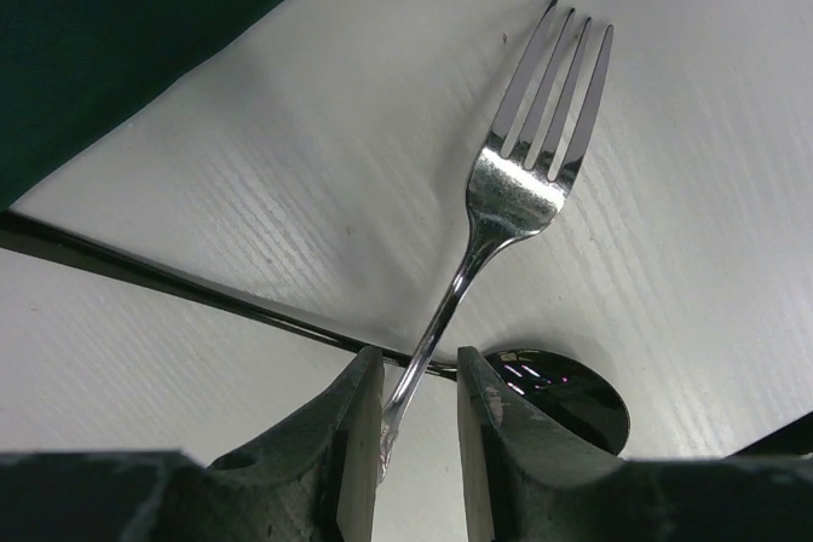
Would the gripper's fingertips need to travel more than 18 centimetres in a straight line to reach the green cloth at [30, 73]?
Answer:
no
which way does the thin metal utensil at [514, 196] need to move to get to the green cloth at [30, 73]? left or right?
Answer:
left
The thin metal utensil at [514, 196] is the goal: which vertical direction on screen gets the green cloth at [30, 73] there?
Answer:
down
